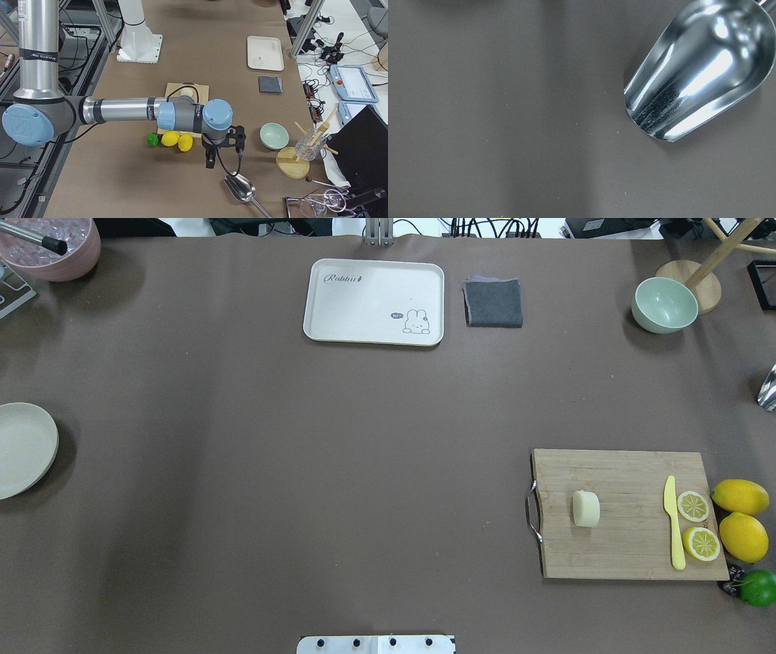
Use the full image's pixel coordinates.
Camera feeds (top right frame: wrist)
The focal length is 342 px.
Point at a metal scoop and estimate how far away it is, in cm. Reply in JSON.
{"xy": [699, 63], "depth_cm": 32.0}
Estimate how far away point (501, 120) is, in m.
0.367
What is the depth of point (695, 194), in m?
0.348
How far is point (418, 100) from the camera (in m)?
0.376
